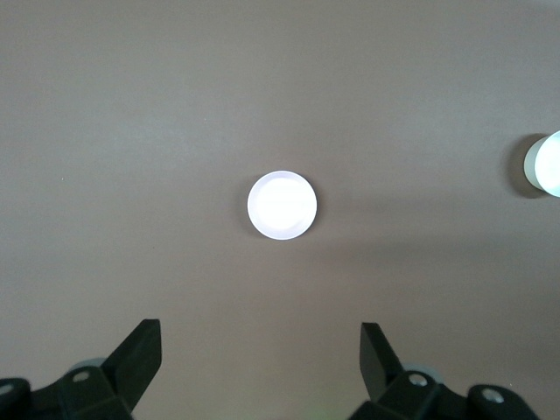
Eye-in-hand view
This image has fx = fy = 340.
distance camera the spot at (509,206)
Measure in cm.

61.8 centimetres

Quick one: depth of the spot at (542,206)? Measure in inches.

24.3 inches

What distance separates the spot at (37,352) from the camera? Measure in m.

0.652 metres

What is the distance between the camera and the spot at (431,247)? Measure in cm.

62.5 centimetres

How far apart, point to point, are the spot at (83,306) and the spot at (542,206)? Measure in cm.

88.0 centimetres

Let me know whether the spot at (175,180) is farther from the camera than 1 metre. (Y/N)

N

